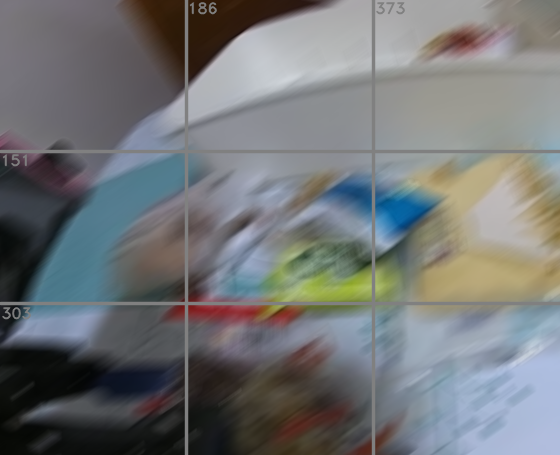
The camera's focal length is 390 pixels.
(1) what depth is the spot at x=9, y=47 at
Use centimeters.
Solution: 88 cm
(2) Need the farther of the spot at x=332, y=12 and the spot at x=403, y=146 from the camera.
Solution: The spot at x=332, y=12
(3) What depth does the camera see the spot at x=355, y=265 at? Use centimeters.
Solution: 20 cm
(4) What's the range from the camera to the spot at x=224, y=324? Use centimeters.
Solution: 23 cm
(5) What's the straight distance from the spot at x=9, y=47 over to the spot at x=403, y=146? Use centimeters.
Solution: 123 cm
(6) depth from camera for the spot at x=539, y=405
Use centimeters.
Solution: 13 cm
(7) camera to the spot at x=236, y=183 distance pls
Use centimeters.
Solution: 29 cm
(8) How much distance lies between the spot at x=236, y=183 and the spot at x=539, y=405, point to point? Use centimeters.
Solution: 24 cm
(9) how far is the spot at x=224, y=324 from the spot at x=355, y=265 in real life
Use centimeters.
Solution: 9 cm
